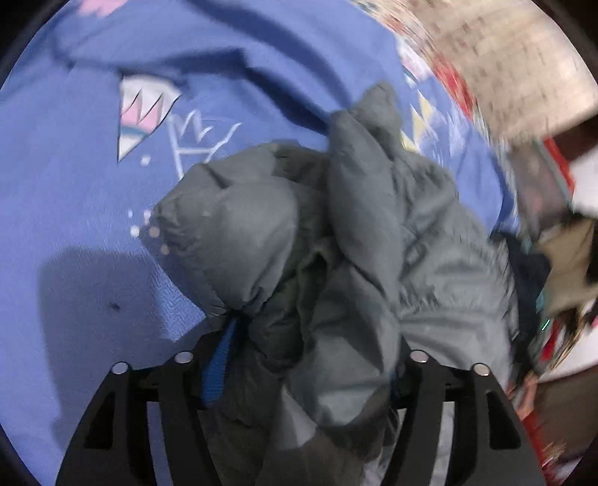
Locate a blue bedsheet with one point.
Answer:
(75, 206)

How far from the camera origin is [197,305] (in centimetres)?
11.2

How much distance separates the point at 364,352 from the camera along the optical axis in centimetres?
7.5

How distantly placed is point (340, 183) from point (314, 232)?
2.6cm

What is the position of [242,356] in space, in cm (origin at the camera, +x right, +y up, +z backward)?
(-2.9, -5.2, -10.5)

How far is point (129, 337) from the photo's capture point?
0.086 meters

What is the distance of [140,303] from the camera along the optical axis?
9.5 cm

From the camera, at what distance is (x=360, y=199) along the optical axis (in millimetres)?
94

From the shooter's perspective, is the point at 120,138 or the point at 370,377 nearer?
the point at 370,377

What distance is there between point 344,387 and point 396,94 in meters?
0.314

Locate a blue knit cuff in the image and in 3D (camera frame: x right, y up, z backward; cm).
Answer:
(219, 366), at (-3.1, -4.3, -7.7)

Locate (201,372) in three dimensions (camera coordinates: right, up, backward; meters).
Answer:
(-0.036, -0.043, -0.070)

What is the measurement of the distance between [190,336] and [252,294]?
0.043m

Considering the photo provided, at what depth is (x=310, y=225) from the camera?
0.109 metres

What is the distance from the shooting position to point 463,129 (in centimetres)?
28.7

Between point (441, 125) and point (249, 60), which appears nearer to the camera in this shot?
point (249, 60)

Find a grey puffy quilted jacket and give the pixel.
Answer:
(336, 243)

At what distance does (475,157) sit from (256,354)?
483mm

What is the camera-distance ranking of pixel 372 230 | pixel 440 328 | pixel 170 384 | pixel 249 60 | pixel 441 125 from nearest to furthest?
pixel 170 384 → pixel 372 230 → pixel 440 328 → pixel 249 60 → pixel 441 125

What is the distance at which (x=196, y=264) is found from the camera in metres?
0.100
